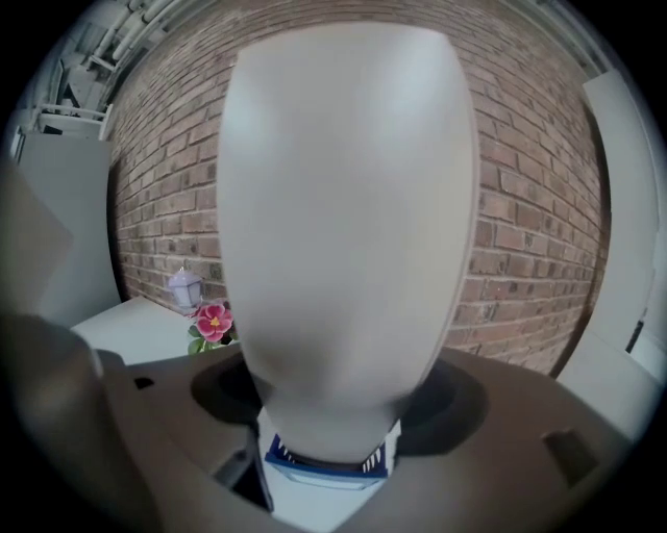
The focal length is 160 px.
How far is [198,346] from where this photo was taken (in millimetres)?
201

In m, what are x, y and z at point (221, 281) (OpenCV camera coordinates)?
(-0.272, 0.041, 0.336)

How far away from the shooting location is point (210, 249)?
0.319 metres

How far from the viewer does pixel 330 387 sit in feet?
0.164

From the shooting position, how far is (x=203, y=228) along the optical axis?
12.15 inches

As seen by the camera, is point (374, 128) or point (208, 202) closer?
point (374, 128)

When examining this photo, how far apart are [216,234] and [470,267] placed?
0.546m

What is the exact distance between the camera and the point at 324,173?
0.034 metres

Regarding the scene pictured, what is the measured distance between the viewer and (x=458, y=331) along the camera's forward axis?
0.943 feet

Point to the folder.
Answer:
(344, 209)

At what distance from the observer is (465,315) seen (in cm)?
27.9

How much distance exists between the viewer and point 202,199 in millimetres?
291

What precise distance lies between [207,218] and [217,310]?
0.219 m

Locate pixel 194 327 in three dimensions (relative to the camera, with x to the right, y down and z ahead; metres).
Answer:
(-0.247, 0.112, 0.215)

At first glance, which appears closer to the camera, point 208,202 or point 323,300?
point 323,300

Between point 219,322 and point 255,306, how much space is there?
0.258m
